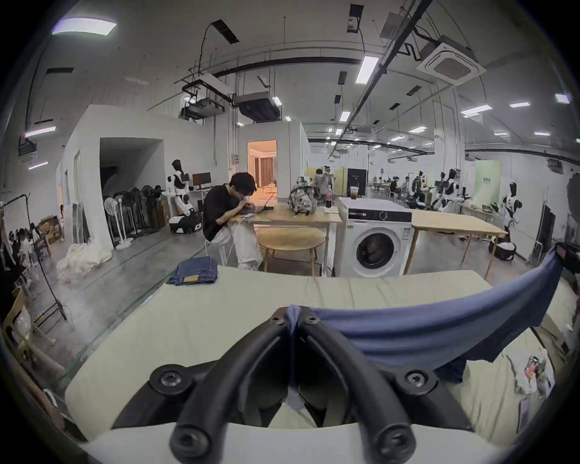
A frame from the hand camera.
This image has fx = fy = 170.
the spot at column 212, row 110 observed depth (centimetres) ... 423
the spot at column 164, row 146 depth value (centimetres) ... 342
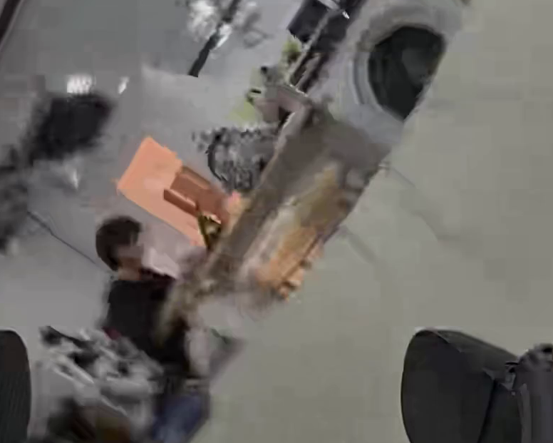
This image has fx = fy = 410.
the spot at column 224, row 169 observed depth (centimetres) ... 169
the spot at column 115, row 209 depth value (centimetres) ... 671
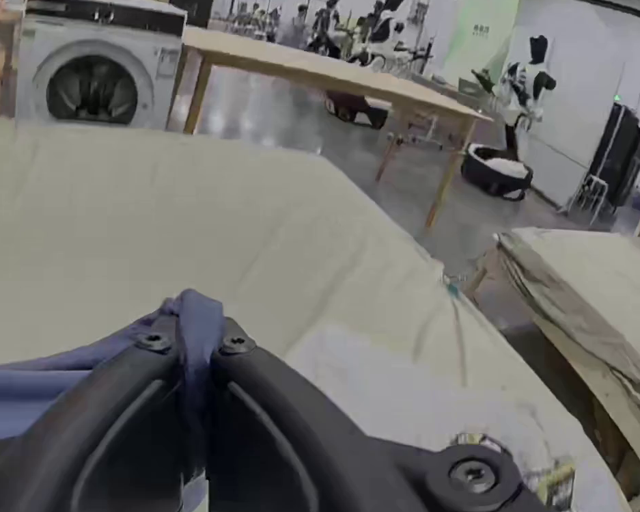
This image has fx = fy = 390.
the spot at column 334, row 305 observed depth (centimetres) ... 56
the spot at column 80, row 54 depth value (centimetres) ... 100
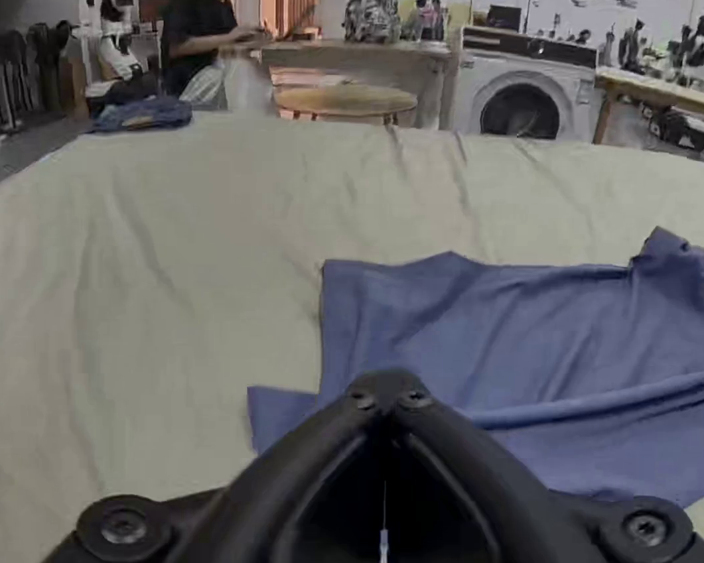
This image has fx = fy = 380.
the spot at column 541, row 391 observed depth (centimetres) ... 30
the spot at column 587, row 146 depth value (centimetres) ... 84
